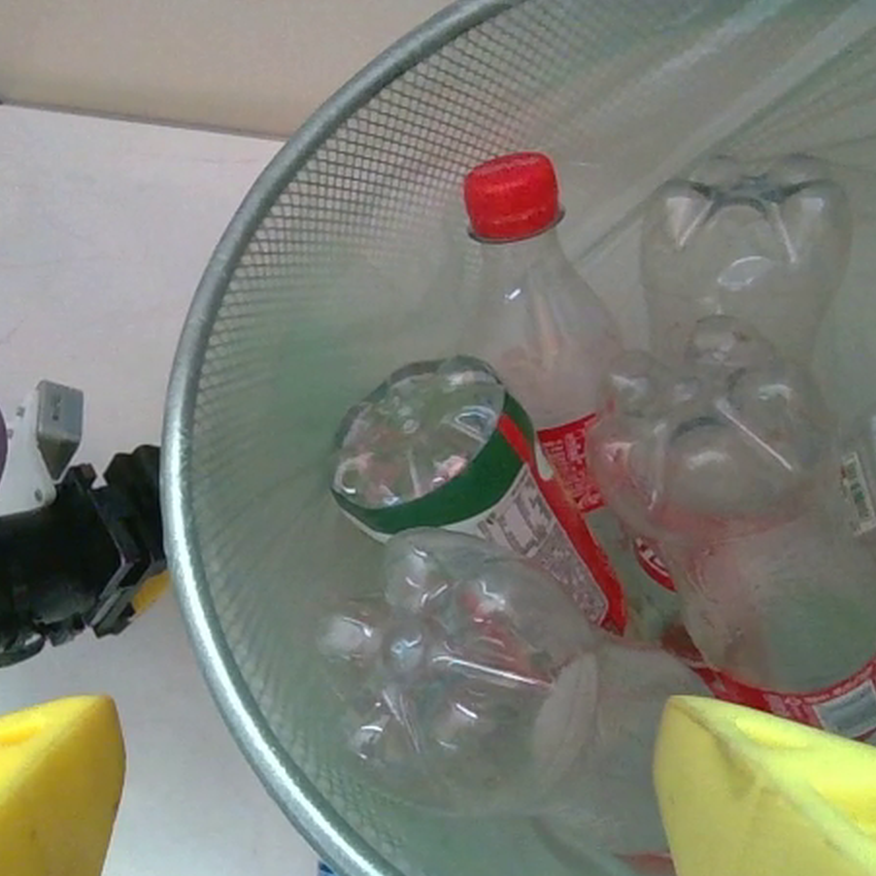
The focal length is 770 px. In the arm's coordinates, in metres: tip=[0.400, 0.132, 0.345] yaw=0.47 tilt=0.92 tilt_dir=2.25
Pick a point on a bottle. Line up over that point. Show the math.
Bottle: at (488, 704)
Going straight down, the gripper lands at: (488, 767)
Gap right in the image ≈ 0.002 m
Gap up in the image ≈ 0.013 m
Image right, in the arm's axes = (cos(yaw), sin(yaw)) = (cos(0.47), sin(0.47)) = (0.892, 0.453)
Image up, in the arm's axes = (-sin(yaw), cos(yaw)) = (-0.453, 0.892)
Move = gap right × image right + gap up × image up = 0.002 × (0.892, 0.453) + 0.013 × (-0.453, 0.892) = (-0.004, 0.013) m
Goal = tip + move = (0.400, 0.132) + (-0.004, 0.013) = (0.396, 0.145) m
Length of the move = √((-0.004)² + 0.013²) = 0.014 m
Lined up already (within 0.02 m)? 0.014 < 0.02, so yes
